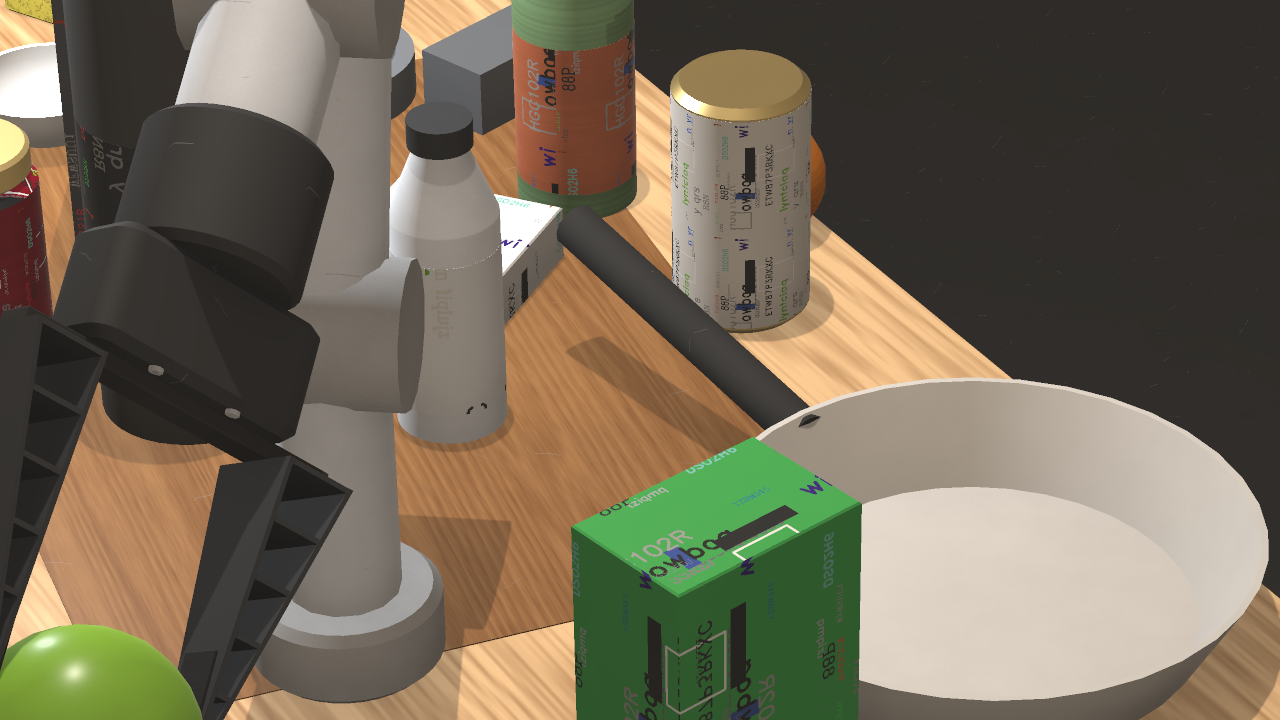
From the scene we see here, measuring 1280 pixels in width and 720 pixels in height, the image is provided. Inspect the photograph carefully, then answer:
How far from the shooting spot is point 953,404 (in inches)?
72.95

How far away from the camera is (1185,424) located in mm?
3210

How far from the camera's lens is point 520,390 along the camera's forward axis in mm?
1935

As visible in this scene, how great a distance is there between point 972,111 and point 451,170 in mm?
1846

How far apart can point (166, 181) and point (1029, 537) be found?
0.598 m

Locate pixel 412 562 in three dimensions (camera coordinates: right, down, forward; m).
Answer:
(-0.097, 0.086, 1.757)

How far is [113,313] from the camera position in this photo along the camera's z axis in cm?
130.6

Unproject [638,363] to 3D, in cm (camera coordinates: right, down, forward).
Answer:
(-0.1, 0.2, 195.3)

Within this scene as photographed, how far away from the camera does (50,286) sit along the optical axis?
6.628 feet

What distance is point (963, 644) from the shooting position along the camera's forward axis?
1.754 metres

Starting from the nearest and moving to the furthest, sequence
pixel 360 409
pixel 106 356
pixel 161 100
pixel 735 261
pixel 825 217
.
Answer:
pixel 106 356 → pixel 360 409 → pixel 161 100 → pixel 735 261 → pixel 825 217

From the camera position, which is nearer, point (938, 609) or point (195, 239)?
point (195, 239)

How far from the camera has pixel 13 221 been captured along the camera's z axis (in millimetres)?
1903

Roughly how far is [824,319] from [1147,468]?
22.1cm

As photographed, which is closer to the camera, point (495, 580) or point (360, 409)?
point (360, 409)

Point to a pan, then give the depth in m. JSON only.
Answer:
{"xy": [995, 524], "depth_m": 1.829}

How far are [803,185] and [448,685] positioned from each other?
338 millimetres

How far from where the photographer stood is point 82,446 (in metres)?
1.900
